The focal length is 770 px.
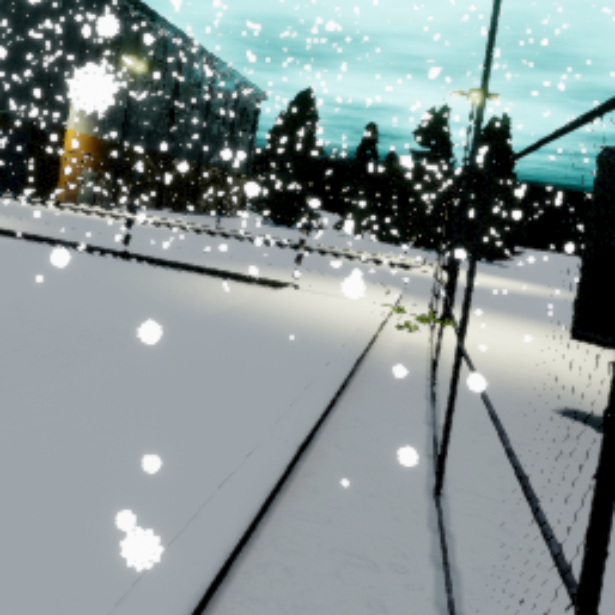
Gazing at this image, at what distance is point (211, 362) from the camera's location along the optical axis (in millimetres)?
10661

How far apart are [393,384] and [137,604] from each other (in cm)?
836

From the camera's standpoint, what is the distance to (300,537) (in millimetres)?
6174

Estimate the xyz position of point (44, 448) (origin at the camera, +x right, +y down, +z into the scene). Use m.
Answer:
(-2.19, 1.15, 6.28)

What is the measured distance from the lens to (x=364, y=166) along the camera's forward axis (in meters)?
76.2

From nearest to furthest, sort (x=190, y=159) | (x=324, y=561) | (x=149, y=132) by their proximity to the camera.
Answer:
(x=324, y=561), (x=149, y=132), (x=190, y=159)

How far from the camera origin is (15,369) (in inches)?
350

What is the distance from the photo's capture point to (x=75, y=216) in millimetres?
41140

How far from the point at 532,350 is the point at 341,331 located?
626 centimetres

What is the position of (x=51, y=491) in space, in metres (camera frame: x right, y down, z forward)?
(-1.87, 1.31, 5.54)

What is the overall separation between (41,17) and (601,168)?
4539cm

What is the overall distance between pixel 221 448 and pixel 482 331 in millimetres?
15487

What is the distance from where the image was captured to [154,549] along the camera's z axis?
303cm

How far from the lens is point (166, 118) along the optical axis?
66.1 metres

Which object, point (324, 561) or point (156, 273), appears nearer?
point (324, 561)

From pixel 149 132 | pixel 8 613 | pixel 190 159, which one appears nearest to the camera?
pixel 8 613

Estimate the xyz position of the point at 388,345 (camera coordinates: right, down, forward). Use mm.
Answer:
(1462, 636, 15881)

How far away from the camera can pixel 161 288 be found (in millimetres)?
18082

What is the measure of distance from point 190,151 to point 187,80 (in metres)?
7.64

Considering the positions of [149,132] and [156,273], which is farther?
[149,132]

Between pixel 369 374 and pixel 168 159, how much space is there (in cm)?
5811

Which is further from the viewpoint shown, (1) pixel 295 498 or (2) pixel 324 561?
(1) pixel 295 498

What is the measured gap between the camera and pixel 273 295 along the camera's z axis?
19309mm
